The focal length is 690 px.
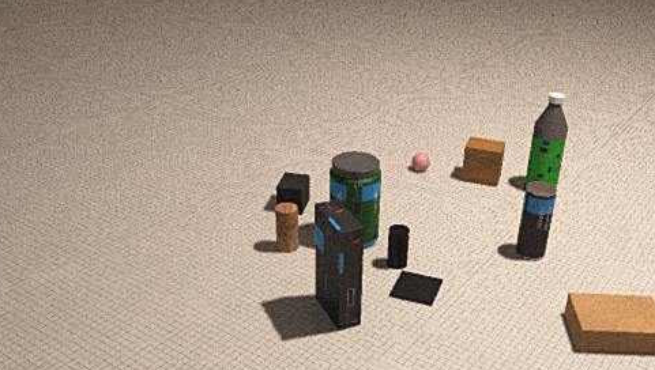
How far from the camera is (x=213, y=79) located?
79.19 inches

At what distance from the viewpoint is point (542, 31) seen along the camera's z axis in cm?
259.0

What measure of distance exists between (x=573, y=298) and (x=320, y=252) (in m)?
0.393

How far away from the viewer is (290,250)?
120.6 cm

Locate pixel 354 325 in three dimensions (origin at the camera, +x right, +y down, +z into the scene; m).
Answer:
(0.040, 0.210, 1.024)

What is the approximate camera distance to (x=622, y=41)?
250.5 centimetres

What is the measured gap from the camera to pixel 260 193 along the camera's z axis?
1.402 metres

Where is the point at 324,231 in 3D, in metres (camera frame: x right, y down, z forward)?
(-0.003, 0.067, 0.995)

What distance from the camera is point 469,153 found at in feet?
4.682

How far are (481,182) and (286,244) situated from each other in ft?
1.566

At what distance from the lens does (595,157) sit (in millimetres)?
1581

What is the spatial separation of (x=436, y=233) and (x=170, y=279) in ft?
1.553

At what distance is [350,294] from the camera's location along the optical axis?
0.994 metres

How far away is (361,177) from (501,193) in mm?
400

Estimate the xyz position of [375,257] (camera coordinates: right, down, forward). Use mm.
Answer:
(83, 126, 1194)

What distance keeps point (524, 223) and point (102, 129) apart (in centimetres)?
101.3

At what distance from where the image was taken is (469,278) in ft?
3.731
